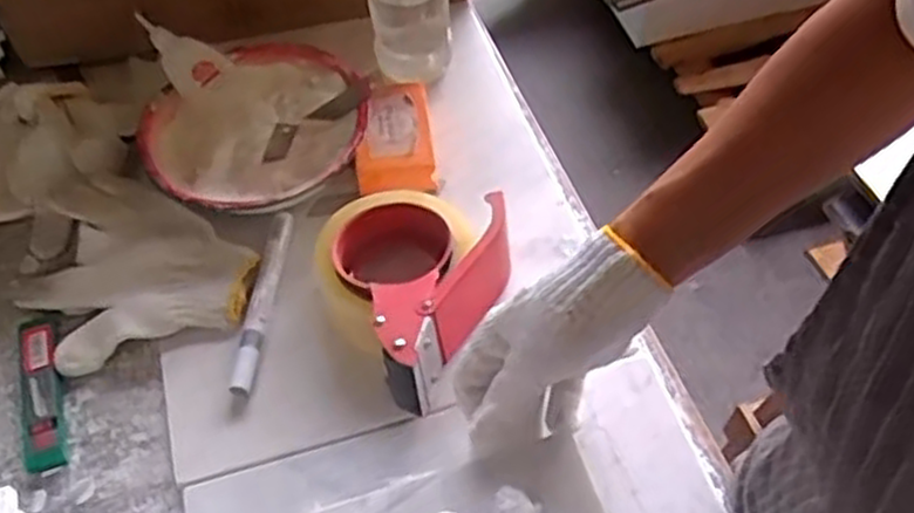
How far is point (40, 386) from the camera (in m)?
0.576
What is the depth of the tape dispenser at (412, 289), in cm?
57.8
